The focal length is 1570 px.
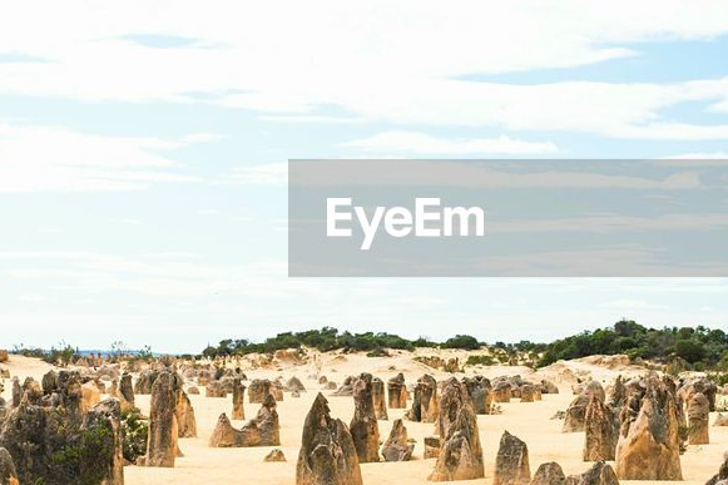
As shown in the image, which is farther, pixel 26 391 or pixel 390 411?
pixel 390 411

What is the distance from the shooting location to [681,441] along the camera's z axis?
31.9 meters

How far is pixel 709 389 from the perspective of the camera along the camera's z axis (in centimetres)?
4539

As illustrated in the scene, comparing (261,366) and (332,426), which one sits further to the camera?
(261,366)

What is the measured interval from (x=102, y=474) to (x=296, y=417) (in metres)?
20.7

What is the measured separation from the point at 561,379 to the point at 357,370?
34.5 feet

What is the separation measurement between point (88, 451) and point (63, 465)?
45cm

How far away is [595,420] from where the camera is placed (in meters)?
31.3

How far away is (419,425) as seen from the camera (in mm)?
43570

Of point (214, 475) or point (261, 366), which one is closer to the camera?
point (214, 475)

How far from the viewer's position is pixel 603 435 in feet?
103

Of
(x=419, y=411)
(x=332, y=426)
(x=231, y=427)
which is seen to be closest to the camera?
(x=332, y=426)

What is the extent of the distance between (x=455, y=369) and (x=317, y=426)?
1833 inches

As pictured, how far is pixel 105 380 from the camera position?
178 ft

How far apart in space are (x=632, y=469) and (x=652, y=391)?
1.66 metres

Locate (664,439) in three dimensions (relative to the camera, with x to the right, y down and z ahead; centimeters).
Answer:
(540, 355, 2799)

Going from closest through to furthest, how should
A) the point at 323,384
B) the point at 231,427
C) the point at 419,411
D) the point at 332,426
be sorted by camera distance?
the point at 332,426 < the point at 231,427 < the point at 419,411 < the point at 323,384

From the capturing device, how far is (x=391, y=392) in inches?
2054

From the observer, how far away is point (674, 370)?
64538 millimetres

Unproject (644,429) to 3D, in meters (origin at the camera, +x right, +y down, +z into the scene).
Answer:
(5.03, 3.36, 28.00)

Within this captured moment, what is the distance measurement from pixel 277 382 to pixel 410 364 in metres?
13.6

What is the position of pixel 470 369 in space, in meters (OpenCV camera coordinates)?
(5.11, 6.09, 75.55)

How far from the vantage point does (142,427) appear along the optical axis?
108 feet
